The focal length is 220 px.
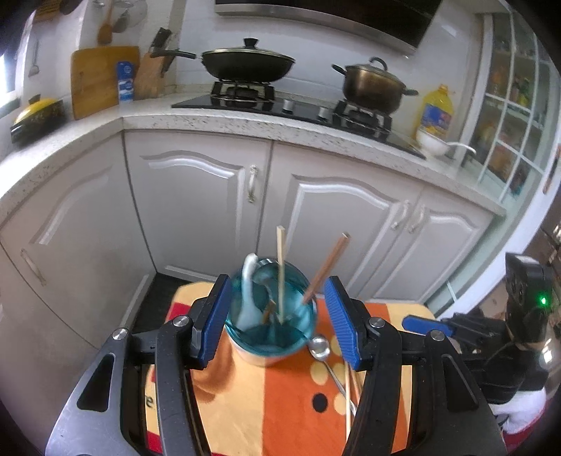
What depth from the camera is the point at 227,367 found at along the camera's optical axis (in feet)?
0.939

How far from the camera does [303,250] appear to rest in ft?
2.325

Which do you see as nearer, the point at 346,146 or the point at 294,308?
the point at 294,308

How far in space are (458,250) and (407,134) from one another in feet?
2.032

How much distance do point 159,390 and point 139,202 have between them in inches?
29.50

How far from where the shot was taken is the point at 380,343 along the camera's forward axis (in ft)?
0.200

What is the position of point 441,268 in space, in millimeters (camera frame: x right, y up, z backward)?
(715, -170, -733)

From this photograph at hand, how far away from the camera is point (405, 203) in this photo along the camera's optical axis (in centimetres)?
55.4

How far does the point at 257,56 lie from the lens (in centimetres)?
47.1

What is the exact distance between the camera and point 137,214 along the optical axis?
666 mm

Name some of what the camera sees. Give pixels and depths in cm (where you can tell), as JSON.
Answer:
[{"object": "cup", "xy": [270, 346]}, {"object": "white spoon", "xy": [248, 291], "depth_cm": 28.1}, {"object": "brown chopstick", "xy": [328, 267], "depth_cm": 24.4}, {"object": "orange mat", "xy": [267, 403], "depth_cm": 24.8}, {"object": "steel spoon", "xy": [320, 347], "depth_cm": 32.0}, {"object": "pale chopstick", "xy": [281, 267], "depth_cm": 28.3}]

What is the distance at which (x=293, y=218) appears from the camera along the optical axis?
627 millimetres

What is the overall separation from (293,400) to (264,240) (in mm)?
498

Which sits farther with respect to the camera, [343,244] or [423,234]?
[423,234]

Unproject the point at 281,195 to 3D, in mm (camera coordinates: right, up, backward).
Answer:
(10, 93, -582)

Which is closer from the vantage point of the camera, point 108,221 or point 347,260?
point 108,221

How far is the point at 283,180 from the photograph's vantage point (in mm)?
552

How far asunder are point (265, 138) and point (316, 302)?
382 mm
